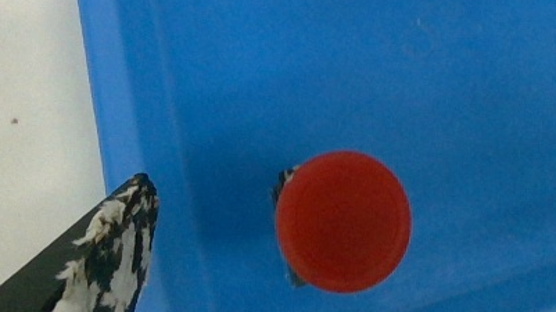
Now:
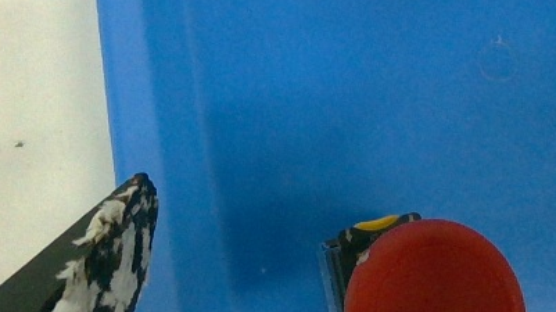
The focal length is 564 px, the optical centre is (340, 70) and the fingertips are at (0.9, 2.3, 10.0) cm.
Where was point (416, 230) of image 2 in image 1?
[328, 158]
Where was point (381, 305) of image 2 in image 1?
[303, 214]
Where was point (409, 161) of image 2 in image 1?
[346, 127]
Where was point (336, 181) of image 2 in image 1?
[286, 150]
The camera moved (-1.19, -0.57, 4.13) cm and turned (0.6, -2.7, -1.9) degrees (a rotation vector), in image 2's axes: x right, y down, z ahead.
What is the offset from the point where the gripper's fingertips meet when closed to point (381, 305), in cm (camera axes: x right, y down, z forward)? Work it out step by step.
Match in image 1: (303, 214)
Lens distortion: small
Corrected for the turn = (303, 214) rotated by (-0.6, 2.7, 1.9) degrees = (325, 219)
Disparity in y = 219 − 305 = -86 px
Pixels from centre = 219 − 70 = 149 px
Depth = (focal length × move down − pixels from centre × move ahead) ÷ disparity = (564 × (-0.57) − 149 × 4.13) ÷ (-86) = (-321.48 − 615.37) ÷ (-86) = -936.85 ÷ (-86) = 10.9 cm
Right of the camera = (x − centre x) × depth ÷ focal length = (381 − 340) × 10.9 ÷ 564 = 0.8 cm
Down from the camera = (y − centre y) × depth ÷ focal length = (305 − 70) × 10.9 ÷ 564 = 4.5 cm
Offset = (right, down, depth) − fingertips = (0.8, 4.5, 10.9) − (0.9, 2.3, 10.0) = (-0.1, 2.2, 0.9) cm
Would the fingertips close on that exact spot? no
